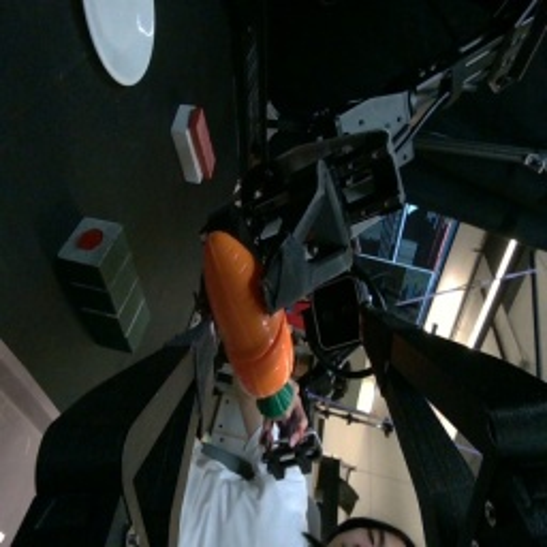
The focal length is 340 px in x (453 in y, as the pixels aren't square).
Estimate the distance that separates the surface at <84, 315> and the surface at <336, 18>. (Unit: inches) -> A straight line from the surface at <84, 315> to the surface at <336, 18> would be 26.1 in long.
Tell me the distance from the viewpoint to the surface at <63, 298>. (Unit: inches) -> From the viewpoint of this photo, the surface at <63, 298> is 10.4 in away.
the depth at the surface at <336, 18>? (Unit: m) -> The estimated depth of the surface at <336, 18> from the camera is 0.697 m.
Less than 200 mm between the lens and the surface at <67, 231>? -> no
